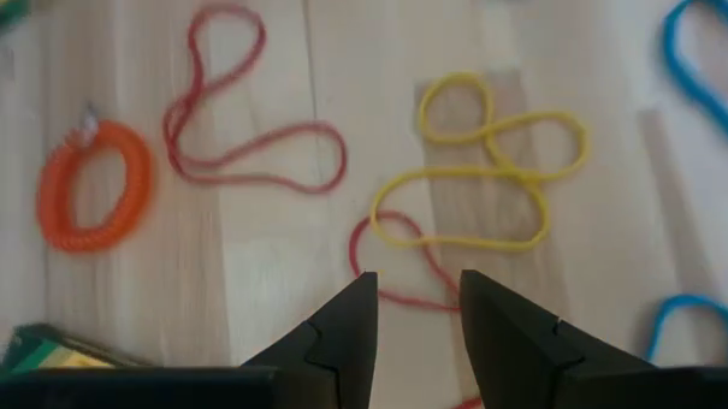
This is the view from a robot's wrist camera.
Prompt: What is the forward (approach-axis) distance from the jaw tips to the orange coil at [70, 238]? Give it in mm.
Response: Along the gripper's pointing direction, the orange coil at [70, 238] lies ahead of the fingertips by 50 mm.

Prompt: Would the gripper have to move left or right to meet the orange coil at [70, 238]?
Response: To grasp the orange coil at [70, 238], the jaws have to slide left.

